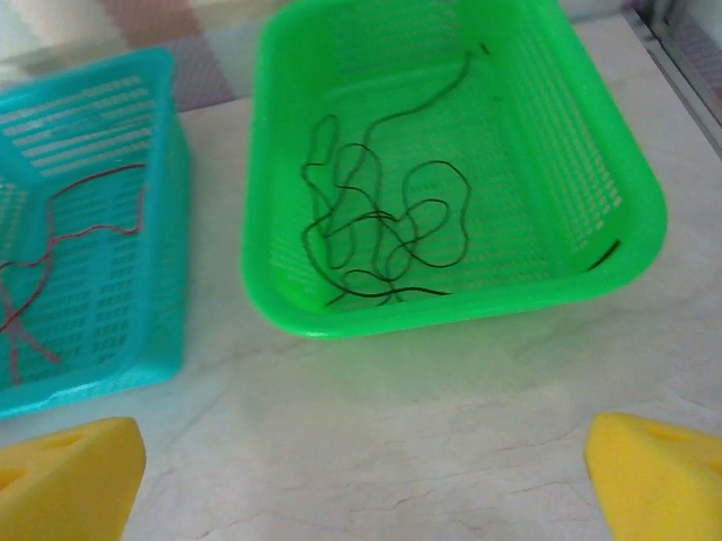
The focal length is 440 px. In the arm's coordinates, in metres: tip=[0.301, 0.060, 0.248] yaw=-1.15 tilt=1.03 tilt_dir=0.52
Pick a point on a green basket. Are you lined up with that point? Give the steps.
Green basket: at (449, 171)
Going straight down, the gripper lands at: (425, 514)
Offset right in the image ≈ 0.048 m
Offset up in the image ≈ 0.283 m
Image right, in the arm's axes = (cos(yaw), sin(yaw)) = (cos(-1.15), sin(-1.15)) = (0.408, -0.913)
Image up, in the arm's axes = (-sin(yaw), cos(yaw)) = (0.913, 0.408)
Move = offset right * image right + offset up * image up = 0.048 * (0.408, -0.913) + 0.283 * (0.913, 0.408) = (0.278, 0.072) m
Goal = tip + move = (0.301, 0.060) + (0.278, 0.072) = (0.579, 0.132) m
Length of the move = sqrt(0.278^2 + 0.072^2) = 0.287 m
Lined up (within 0.02 m)? 0.287 >= 0.02, so no
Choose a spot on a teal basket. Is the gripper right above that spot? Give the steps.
Teal basket: at (108, 310)
Going straight down, the gripper lands at: (425, 514)
Offset right in the image ≈ -0.281 m
Offset up in the image ≈ 0.174 m
Image right, in the arm's axes = (cos(yaw), sin(yaw)) = (cos(-1.15), sin(-1.15)) = (0.408, -0.913)
Image up, in the arm's axes = (-sin(yaw), cos(yaw)) = (0.913, 0.408)
Move = offset right * image right + offset up * image up = -0.281 * (0.408, -0.913) + 0.174 * (0.913, 0.408) = (0.044, 0.328) m
Goal = tip + move = (0.301, 0.060) + (0.044, 0.328) = (0.345, 0.388) m
Length of the move = sqrt(0.044^2 + 0.328^2) = 0.331 m
Lined up (within 0.02 m)? 0.331 >= 0.02, so no
